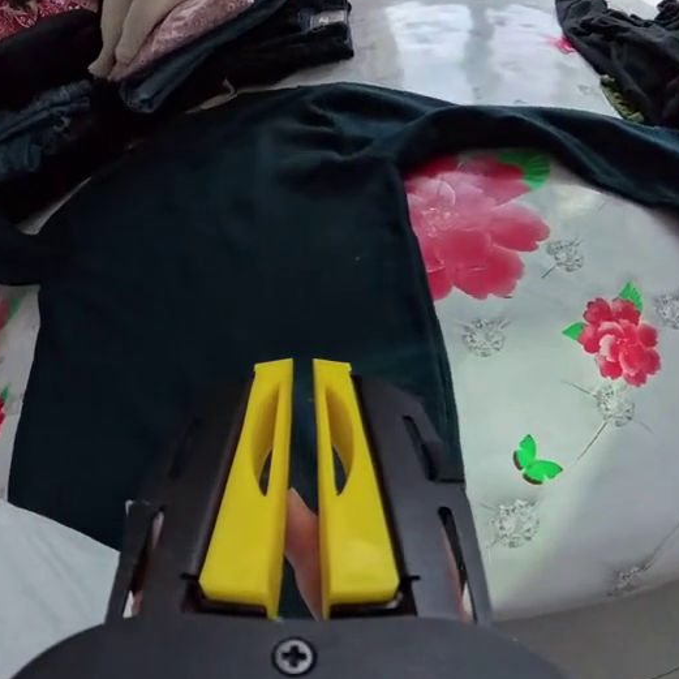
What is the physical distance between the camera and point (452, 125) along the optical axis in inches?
15.85

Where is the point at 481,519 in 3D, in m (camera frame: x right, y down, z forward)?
(0.118, 0.138, 0.260)

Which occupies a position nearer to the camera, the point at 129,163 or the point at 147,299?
the point at 147,299

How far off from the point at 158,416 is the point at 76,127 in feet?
2.23

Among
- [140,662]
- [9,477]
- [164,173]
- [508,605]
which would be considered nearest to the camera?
[140,662]

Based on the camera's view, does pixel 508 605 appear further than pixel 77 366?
No

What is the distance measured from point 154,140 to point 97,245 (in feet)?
0.87

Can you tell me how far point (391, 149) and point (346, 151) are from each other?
0.224ft

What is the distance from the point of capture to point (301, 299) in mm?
377

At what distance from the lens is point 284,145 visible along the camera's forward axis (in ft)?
1.60

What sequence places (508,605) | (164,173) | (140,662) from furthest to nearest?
(164,173) → (508,605) → (140,662)

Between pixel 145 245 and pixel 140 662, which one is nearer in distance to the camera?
pixel 140 662

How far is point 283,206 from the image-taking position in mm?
436

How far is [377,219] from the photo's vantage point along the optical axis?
39.2cm

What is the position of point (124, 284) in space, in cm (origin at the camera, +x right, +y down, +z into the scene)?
(-28.8, -8.0, 43.6)

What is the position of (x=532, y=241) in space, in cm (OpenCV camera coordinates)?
(20.4, -10.4, 35.5)

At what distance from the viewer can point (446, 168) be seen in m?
0.42

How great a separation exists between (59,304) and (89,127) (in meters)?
0.43

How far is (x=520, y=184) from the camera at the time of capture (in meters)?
0.39

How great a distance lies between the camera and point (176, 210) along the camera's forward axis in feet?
1.58

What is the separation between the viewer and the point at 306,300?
375mm

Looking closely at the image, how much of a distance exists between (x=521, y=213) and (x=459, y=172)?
0.09m

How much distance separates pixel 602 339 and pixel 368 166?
0.31 m
